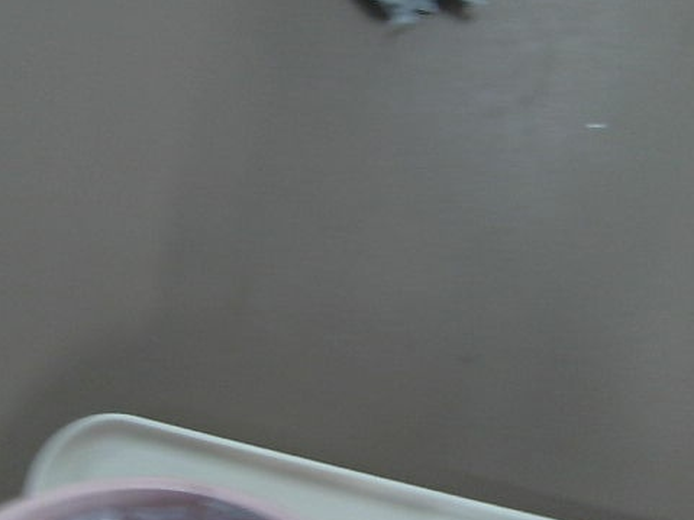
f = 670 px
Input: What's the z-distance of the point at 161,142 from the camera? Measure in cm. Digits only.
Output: 32.4
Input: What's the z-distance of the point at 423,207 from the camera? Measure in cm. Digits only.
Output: 31.4
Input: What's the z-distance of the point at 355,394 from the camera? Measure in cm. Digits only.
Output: 30.0
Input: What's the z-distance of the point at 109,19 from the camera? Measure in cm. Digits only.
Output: 33.6
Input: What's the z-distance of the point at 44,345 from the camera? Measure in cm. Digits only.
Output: 30.9
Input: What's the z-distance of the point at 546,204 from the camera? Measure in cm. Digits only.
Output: 31.3
